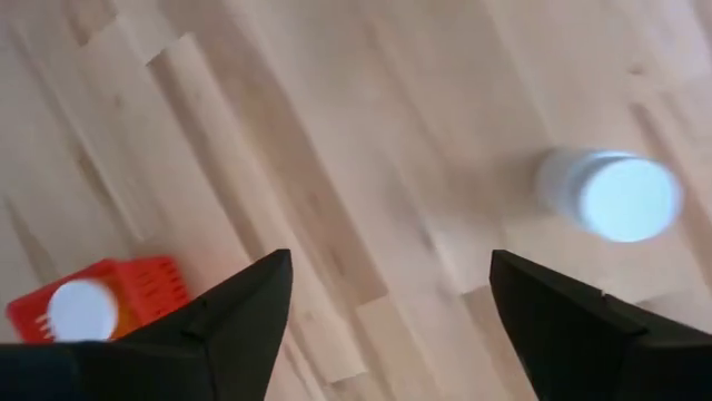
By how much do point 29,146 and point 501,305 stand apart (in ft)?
1.272

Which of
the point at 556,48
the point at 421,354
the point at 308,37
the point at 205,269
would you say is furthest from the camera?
the point at 205,269

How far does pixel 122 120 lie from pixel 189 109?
0.202 feet

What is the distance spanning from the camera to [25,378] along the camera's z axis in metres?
0.036

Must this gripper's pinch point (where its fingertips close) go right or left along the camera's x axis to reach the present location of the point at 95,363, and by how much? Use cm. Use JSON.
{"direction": "left", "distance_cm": 3.8}

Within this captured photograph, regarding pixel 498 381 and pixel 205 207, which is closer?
pixel 498 381

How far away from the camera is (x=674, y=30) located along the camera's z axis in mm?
192

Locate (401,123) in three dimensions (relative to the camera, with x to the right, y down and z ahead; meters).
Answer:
(0.026, -0.051, 0.233)

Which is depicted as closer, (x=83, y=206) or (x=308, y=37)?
(x=308, y=37)

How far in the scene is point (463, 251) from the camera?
0.784ft

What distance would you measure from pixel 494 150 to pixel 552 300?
16.1 cm

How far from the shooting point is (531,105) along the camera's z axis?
8.43 inches

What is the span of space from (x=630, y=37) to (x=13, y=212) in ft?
1.598

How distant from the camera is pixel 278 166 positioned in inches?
10.12

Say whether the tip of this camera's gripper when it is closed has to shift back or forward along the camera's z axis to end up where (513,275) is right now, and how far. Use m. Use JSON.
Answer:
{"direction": "back", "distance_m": 0.017}

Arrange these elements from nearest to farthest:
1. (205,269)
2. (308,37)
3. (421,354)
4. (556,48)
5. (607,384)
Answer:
(607,384)
(556,48)
(308,37)
(421,354)
(205,269)

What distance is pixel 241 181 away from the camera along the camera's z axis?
266 mm

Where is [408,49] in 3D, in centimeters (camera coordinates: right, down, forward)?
(3.0, -9.5, 22.4)

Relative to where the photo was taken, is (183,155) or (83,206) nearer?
(183,155)

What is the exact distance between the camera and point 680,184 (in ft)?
0.670

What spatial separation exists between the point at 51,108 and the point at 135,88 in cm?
8.4

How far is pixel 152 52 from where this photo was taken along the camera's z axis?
0.263 metres

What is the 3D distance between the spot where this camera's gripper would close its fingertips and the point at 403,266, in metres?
0.145

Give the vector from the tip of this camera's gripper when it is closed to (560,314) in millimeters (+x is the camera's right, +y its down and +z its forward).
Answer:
(31, 5, -34)

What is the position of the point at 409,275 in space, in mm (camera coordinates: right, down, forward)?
(34, 51, 250)

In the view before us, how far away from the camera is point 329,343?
0.274 m

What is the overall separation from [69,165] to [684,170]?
43.7 centimetres
